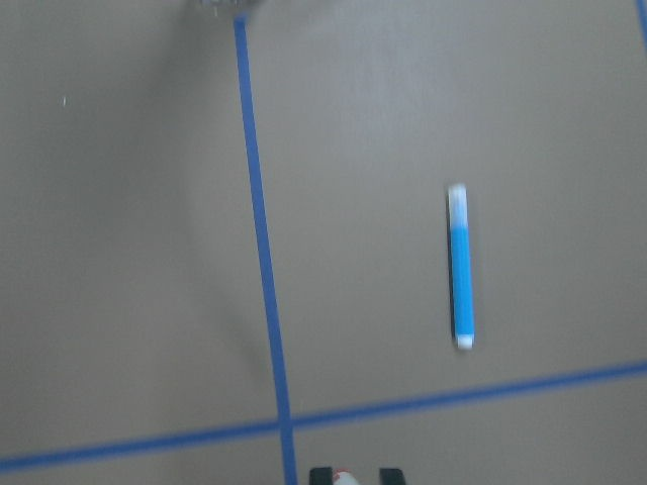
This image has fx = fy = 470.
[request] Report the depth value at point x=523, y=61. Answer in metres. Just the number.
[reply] 0.455
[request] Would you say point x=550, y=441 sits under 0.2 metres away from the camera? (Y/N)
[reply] N.
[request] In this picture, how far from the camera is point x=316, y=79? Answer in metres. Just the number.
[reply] 0.437
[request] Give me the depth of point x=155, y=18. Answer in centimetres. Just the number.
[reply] 43.6
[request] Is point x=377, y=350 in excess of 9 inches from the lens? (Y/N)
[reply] Y.
